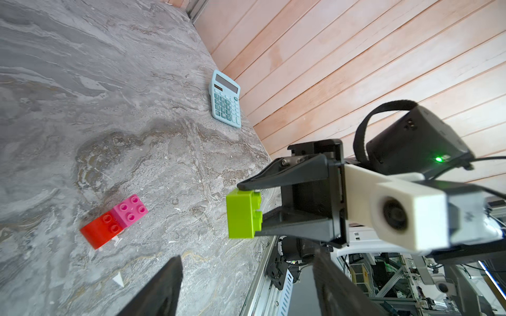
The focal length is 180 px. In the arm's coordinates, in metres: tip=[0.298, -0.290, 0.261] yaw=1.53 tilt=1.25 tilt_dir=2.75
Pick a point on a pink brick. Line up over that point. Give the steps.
Pink brick: pixel (130, 210)
Spot straight below the gripper: (114, 284)
Offset right in the picture ≈ -0.020 m, ignoring height (the point only appears right of the landing spot because of the viewpoint)
Offset up in the picture ≈ 0.079 m
Picture right, in the arm's axes = (cos(yaw), sin(yaw)) = (cos(1.53), sin(1.53)) = (0.041, 0.999)
Picture up, in the arm's axes = (-sin(yaw), cos(yaw)) = (-0.999, 0.041)
Move = offset right × picture right + offset up × picture up = -0.020 × (0.041, 0.999) + 0.079 × (-0.999, 0.041) = (-0.080, -0.017) m
Target = tip + move = (0.298, -0.290) + (-0.080, -0.017) = (0.218, -0.307) m
Length of the move = √((-0.080)² + (-0.017)²) = 0.082 m
Lined up already (within 0.02 m)? 0.082 ≥ 0.02, so no
